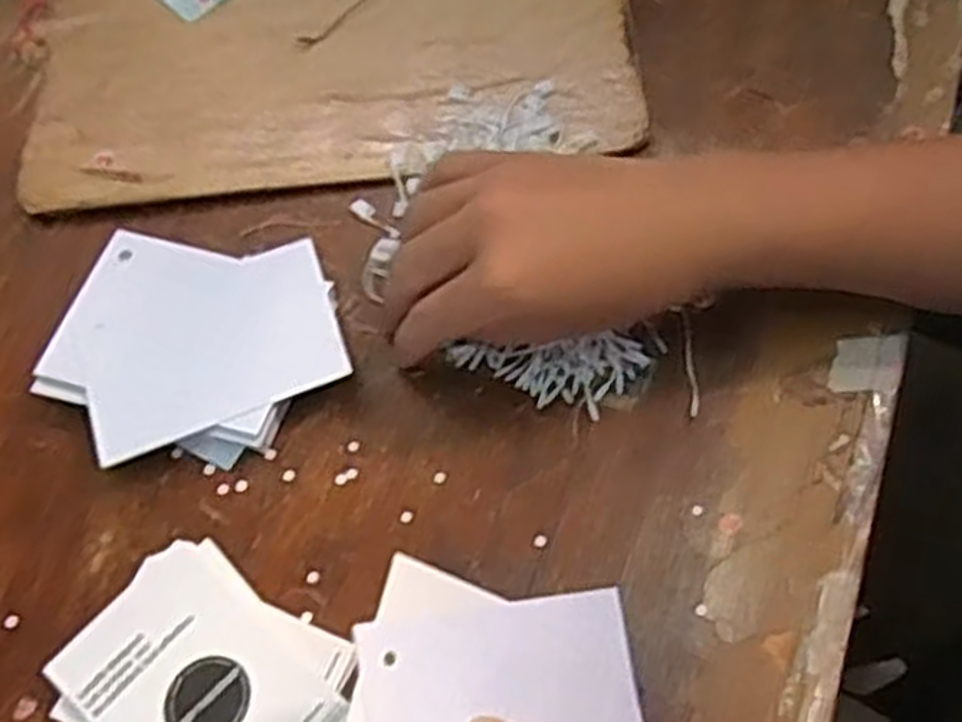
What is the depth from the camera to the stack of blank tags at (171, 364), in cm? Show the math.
Edge pixels: (34, 368), (352, 368)
Real size parallel to the image plane ~ 13.2 cm
Apparent size = 352 - 34 = 318 px
Focal length ~ 1000 px
Depth = focal length * real size / apparent size = 1000 * 13.2 / 318 = 41.5 cm
